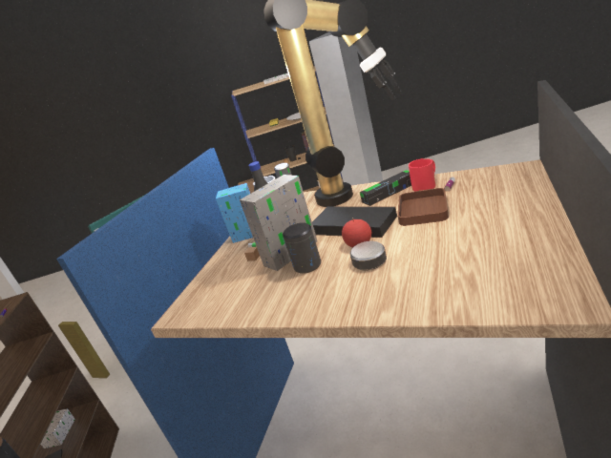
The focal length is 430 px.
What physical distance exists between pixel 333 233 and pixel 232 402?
31.43 inches

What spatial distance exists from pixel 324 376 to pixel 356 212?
3.374 ft

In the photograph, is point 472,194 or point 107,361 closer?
point 472,194

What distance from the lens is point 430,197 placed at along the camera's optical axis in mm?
1262

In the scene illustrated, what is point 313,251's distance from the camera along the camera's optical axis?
105.9 centimetres

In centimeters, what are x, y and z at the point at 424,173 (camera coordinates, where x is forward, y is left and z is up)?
(128.3, -35.7, 16.8)

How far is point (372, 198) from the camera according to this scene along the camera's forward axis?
1320 mm

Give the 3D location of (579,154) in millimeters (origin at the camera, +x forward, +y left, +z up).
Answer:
(818, -526, 144)

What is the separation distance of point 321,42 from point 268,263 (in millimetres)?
1837

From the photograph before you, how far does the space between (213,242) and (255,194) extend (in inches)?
20.81

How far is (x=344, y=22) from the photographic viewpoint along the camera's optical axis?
1265 millimetres

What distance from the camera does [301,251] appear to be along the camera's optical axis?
104.4cm

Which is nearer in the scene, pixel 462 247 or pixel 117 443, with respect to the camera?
pixel 462 247

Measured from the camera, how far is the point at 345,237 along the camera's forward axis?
1.09m

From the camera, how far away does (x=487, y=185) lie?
1236 mm

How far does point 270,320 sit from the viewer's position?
37.12 inches

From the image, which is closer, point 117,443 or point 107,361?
point 117,443

